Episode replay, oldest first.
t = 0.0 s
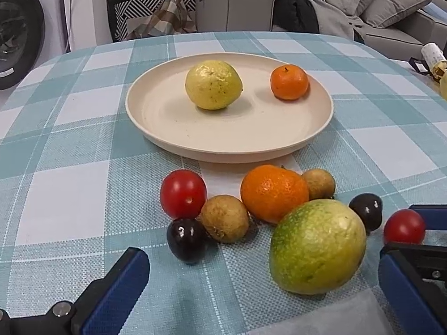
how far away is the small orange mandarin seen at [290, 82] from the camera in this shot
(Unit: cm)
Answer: 26.9
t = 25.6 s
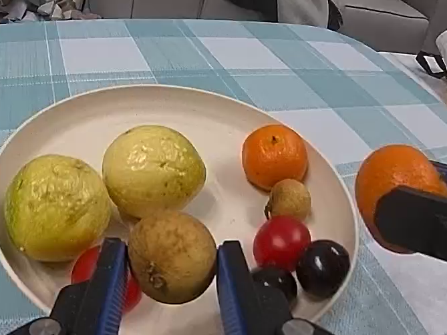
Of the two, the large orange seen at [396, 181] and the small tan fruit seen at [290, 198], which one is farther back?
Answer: small tan fruit
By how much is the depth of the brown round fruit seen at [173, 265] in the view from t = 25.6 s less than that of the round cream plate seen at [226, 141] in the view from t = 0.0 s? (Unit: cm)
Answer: 11.8
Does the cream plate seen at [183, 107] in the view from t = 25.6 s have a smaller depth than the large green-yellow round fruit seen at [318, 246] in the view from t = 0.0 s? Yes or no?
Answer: No
